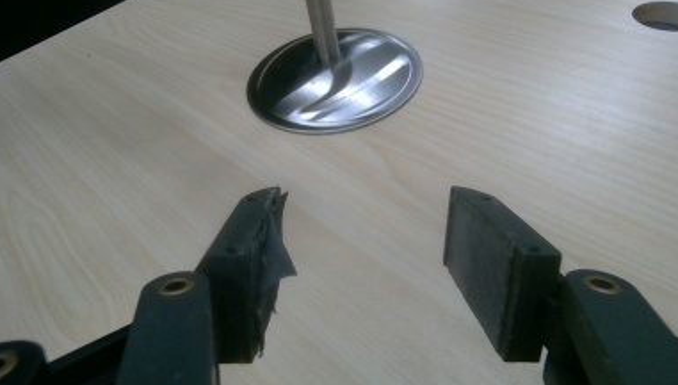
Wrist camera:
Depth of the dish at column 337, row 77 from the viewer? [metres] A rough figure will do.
0.31 metres
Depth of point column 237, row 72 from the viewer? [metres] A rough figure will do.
0.35 metres
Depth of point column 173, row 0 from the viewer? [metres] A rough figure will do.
0.46 metres
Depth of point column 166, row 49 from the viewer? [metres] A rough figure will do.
0.39 metres
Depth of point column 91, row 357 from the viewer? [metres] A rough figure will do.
0.06 metres
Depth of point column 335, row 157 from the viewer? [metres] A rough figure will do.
0.26 metres
